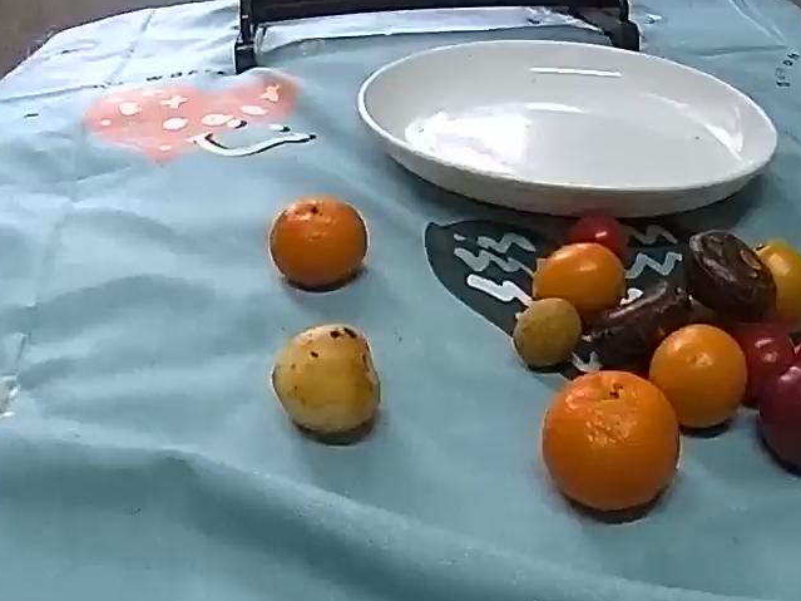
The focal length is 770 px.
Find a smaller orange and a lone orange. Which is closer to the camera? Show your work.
Smaller orange: at (697, 377), depth ≈ 26.2 cm
Lone orange: at (319, 242), depth ≈ 33.9 cm
Comparison: 26.2 < 33.9
Closer: smaller orange
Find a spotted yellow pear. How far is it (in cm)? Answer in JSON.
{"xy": [327, 380], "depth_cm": 26.6}
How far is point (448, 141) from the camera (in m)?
0.457
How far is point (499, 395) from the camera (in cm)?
29.6
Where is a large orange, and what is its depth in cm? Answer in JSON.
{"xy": [609, 443], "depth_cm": 23.4}
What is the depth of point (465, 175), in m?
0.363
